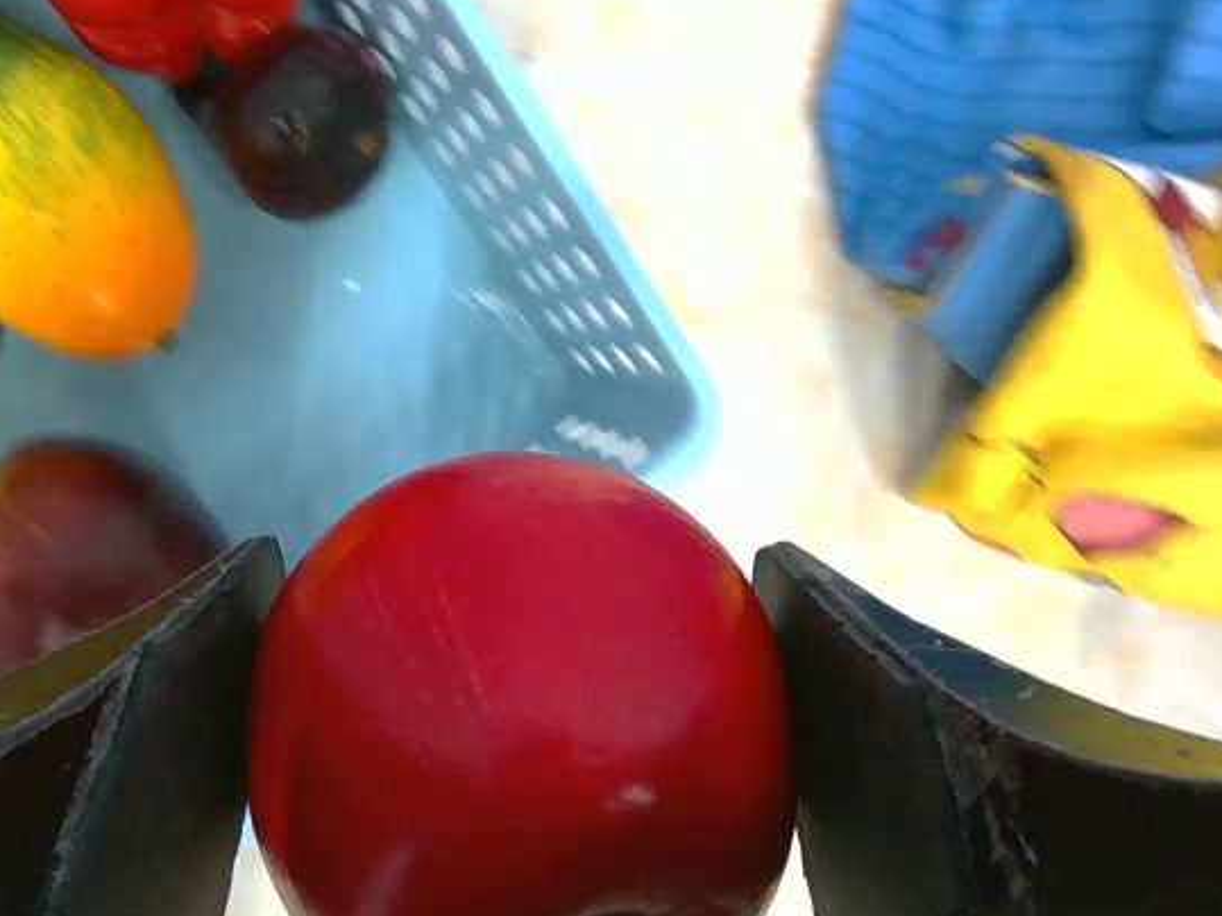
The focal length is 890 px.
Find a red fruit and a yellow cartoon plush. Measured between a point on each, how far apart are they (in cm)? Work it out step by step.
Red fruit: at (522, 756), depth ≈ 9.3 cm
Yellow cartoon plush: at (1087, 463), depth ≈ 27.8 cm
Offset across the image ≈ 18.2 cm
Depth offset = 27.8 − 9.3 = 18.5 cm
Distance = √(offset across the image² + depth offset²) = √(18.2² + 18.5²) = 26.0 cm
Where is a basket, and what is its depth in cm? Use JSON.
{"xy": [472, 309], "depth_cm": 28.4}
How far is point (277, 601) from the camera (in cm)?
11.9
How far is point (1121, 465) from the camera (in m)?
0.273
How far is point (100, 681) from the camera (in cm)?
8.9
